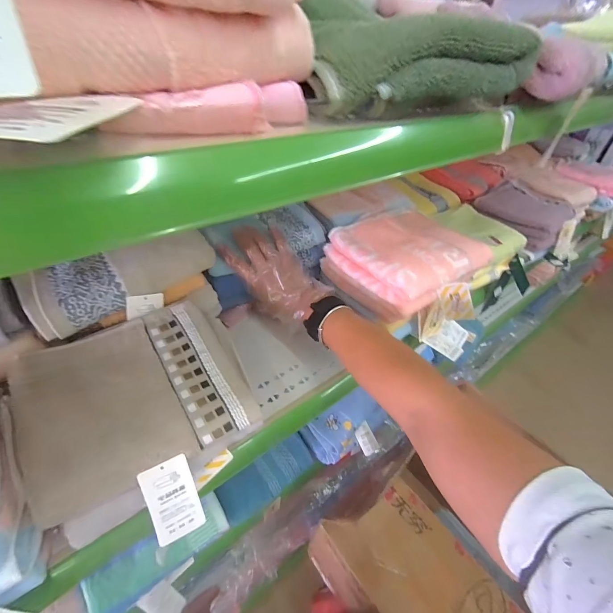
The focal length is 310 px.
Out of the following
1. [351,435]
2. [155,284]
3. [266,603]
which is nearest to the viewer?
[155,284]

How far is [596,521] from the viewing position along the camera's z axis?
171 mm

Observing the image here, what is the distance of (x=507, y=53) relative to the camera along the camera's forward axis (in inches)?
8.36

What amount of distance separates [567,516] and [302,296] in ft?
1.064

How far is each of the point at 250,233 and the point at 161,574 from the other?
517 mm

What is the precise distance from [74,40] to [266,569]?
3.135 feet

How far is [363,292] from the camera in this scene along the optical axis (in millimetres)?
451

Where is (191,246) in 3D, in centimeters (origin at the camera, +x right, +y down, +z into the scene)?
(-14.3, -7.4, 38.0)

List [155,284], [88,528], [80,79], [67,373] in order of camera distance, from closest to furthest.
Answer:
[80,79] → [88,528] → [67,373] → [155,284]

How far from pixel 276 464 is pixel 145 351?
0.378 meters

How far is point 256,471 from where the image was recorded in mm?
567

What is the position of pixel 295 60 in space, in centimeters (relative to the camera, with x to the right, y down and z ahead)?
(-0.6, -12.8, 15.9)

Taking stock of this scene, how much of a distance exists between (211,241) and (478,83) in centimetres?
33.8

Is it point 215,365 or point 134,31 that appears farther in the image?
point 215,365

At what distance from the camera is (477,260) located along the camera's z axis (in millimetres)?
452

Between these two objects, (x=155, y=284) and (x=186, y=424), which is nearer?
(x=186, y=424)

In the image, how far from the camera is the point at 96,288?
331 millimetres

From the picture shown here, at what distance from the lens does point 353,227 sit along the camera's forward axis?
1.554ft

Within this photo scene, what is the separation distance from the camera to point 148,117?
12.8 centimetres

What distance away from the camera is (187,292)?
0.395 m

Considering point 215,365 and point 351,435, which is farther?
point 351,435

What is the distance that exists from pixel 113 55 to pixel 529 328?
185.4 centimetres

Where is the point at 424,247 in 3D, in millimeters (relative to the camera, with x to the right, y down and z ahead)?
(169, -85, 441)
